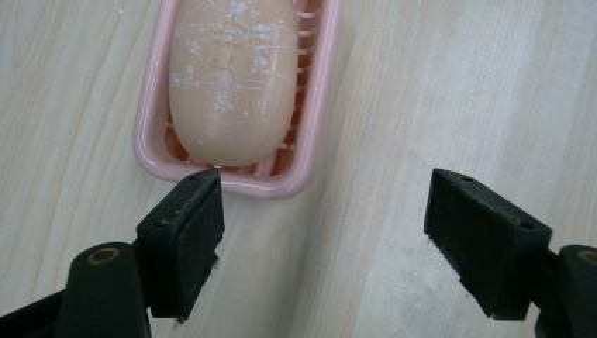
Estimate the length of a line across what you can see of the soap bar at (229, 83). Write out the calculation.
Real span ≈ 5.4 cm
Endpoints: (169, 83), (294, 83)
Span in the image = 294 - 169 = 125 px
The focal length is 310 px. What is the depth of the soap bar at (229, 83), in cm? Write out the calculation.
Depth = focal length * real span / span in the image = 310 * 5.4 / 125 = 13.4 cm
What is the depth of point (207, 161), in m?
0.14
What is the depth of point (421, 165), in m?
0.16
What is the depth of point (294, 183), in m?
0.14
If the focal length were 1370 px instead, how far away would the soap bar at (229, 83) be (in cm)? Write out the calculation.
Depth = focal length * real span / span in the image = 1370 * 5.4 / 125 = 59.2 cm
